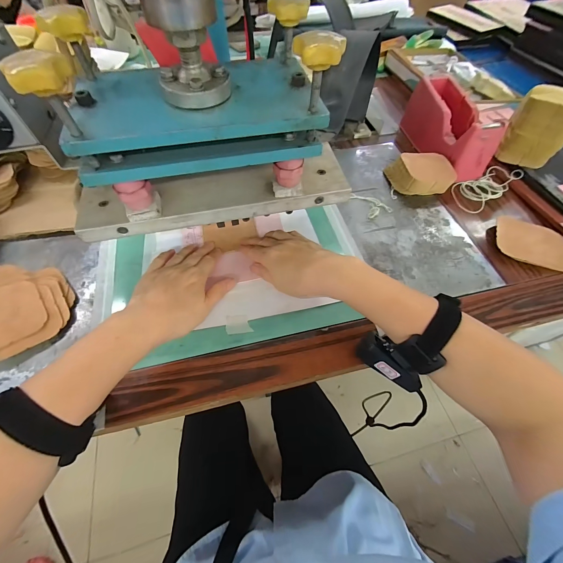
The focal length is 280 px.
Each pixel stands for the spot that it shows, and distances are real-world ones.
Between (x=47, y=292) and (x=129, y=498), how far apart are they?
855 millimetres

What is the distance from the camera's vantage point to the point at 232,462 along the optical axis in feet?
1.601

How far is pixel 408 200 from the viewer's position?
464 mm

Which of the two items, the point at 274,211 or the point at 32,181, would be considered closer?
the point at 274,211

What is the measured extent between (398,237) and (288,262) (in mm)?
216

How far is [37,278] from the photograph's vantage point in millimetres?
366

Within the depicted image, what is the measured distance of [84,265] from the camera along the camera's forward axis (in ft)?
1.282

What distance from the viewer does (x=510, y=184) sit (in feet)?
1.572

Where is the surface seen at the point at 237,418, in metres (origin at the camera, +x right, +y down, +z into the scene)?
(-0.084, 0.265, 0.535)

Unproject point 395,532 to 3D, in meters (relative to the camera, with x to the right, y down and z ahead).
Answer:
(0.168, 0.369, 0.407)

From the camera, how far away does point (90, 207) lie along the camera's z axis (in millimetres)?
303

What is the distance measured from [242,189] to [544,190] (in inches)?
19.50

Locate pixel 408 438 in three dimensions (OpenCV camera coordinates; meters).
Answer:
(0.426, 0.528, 0.931)

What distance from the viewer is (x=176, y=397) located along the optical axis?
30.3 cm

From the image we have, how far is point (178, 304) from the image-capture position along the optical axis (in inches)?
11.41

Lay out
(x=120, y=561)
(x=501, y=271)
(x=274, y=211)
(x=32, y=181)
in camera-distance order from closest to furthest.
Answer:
1. (x=274, y=211)
2. (x=501, y=271)
3. (x=32, y=181)
4. (x=120, y=561)

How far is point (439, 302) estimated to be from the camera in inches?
10.30

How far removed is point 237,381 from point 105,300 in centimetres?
20.6

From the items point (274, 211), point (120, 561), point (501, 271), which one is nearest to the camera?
point (274, 211)

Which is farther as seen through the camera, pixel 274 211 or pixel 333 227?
pixel 333 227

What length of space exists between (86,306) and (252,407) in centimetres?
80.7

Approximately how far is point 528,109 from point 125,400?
27.31 inches

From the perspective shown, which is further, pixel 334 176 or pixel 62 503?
pixel 62 503
